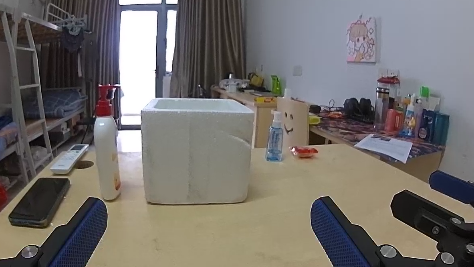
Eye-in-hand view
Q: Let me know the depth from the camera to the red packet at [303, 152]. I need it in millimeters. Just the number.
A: 643
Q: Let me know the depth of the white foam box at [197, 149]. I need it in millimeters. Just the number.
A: 385
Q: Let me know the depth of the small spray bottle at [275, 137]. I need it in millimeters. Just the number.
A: 623
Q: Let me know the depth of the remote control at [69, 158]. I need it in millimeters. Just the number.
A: 532
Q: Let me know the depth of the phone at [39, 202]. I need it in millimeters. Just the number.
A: 338
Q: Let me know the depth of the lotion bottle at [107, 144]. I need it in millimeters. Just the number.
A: 384
